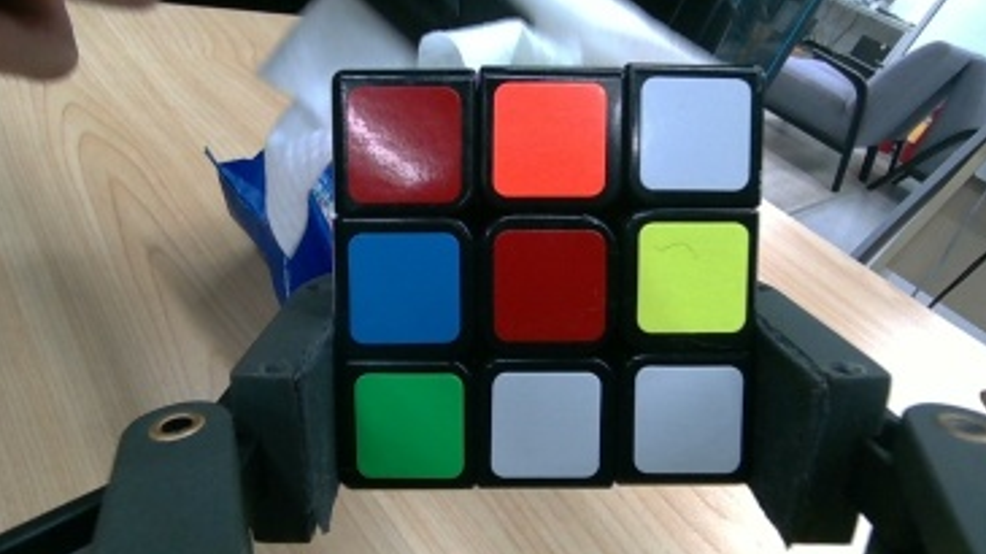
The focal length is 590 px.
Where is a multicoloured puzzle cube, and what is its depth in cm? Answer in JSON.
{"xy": [549, 193], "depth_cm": 7.9}
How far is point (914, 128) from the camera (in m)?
3.203
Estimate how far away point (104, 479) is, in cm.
15.8
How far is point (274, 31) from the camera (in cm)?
43.9
